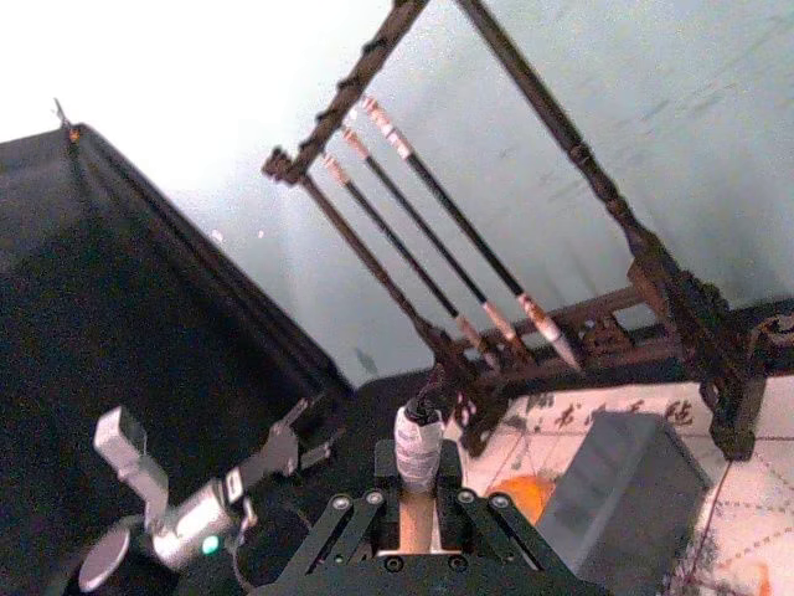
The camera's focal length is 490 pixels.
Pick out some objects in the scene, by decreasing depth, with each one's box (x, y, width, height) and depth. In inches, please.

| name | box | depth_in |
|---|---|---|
| black curtain | [0, 125, 349, 470] | 38.8 |
| orange object | [488, 476, 67, 48] | 14.5 |
| dark wooden brush rack | [262, 0, 503, 461] | 12.0 |
| gray box | [537, 412, 174, 184] | 10.1 |

